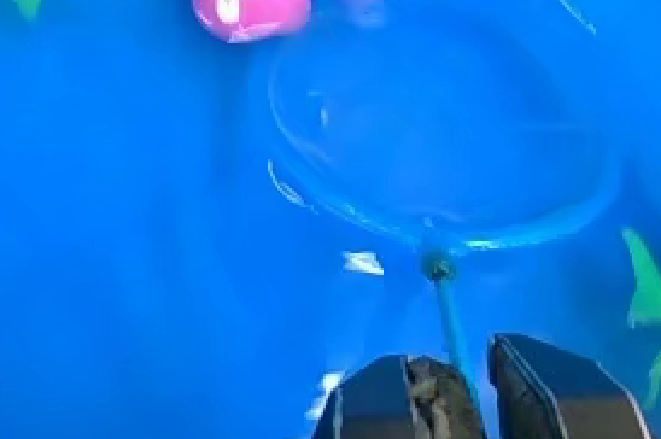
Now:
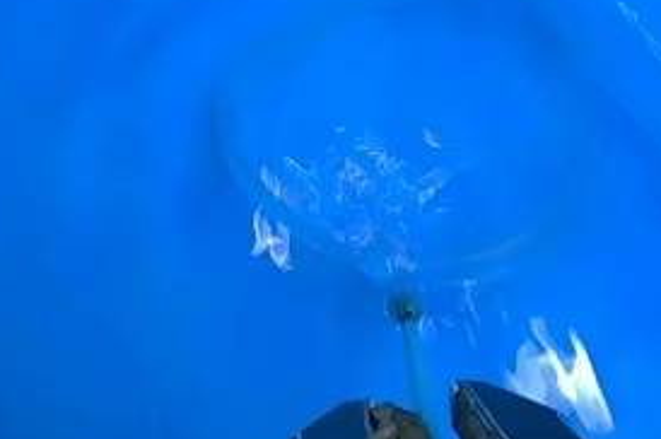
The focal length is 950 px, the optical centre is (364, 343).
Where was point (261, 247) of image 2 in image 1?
moved
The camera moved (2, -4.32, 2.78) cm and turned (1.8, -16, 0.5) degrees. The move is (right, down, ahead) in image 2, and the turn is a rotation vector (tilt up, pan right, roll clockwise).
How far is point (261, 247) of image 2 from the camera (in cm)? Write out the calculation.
Match in image 1: it moved, so can't triangulate
Depth ≈ 15.3 cm
